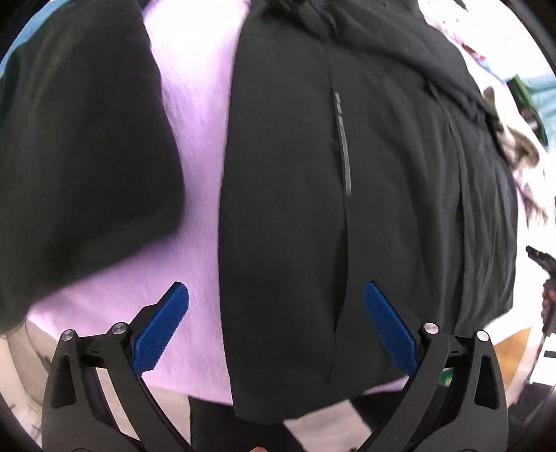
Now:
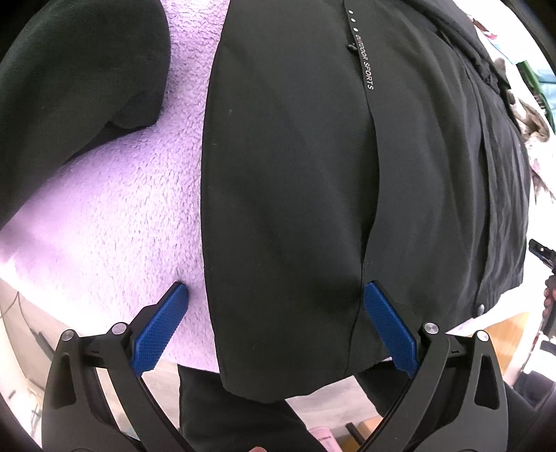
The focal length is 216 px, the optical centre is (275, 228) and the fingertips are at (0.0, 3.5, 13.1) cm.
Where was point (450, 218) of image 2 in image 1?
[419, 286]
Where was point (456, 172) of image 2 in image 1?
[426, 241]
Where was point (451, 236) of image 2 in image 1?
[419, 301]
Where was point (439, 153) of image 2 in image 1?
[410, 229]
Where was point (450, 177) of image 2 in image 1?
[420, 249]
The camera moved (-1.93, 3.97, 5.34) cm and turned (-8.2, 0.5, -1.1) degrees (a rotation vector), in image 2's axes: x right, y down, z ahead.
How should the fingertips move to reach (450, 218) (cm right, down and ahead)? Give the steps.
Same point in image 1: (419, 286)
Lens distortion: too large to triangulate
Depth by eye: about 14.4 cm
Right of the camera: about 15.5 cm
Down from the camera: about -0.8 cm
Offset = (right, down, depth) - fingertips = (15.5, -0.8, 14.4) - (0.0, 3.5, 13.1) = (15.5, -4.3, 1.3) cm
If I closed now, would that point be between the fingertips? no
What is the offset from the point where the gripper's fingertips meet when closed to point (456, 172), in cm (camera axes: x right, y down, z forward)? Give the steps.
Same point in image 1: (426, 241)
Lens distortion: too large to triangulate
Depth by eye: about 13.8 cm
Right of the camera: about 16.3 cm
Down from the camera: about -5.0 cm
Offset = (right, down, depth) - fingertips = (16.3, -5.0, 13.8) - (0.0, 3.5, 13.1) = (16.3, -8.5, 0.7) cm
If I closed now, would that point be between the fingertips? no
